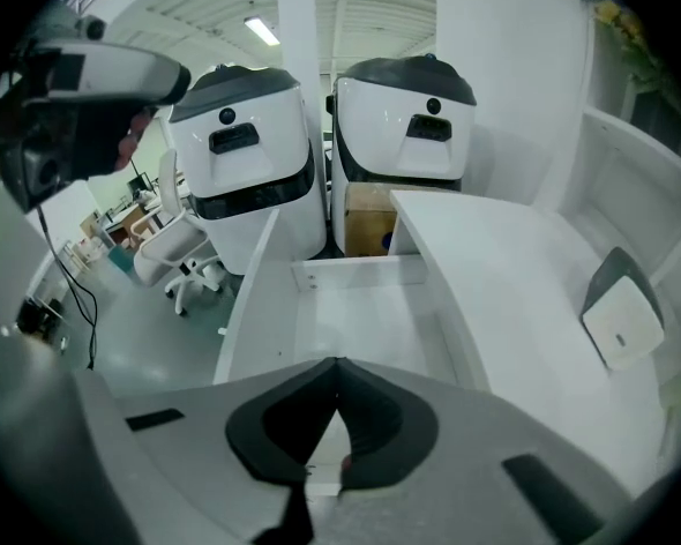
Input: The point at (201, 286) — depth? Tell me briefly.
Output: About 44.2 inches from the camera.
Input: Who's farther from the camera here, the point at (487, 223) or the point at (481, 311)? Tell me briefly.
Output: The point at (487, 223) sits farther back.
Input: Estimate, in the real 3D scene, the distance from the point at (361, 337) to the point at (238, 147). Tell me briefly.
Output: Around 27.3 inches.
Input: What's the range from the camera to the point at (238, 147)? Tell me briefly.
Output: Estimated at 18.4 inches.
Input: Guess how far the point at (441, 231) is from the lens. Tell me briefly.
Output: Depth: 7.8 inches.
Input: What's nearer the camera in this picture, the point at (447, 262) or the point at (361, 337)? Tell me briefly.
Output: That's the point at (447, 262).
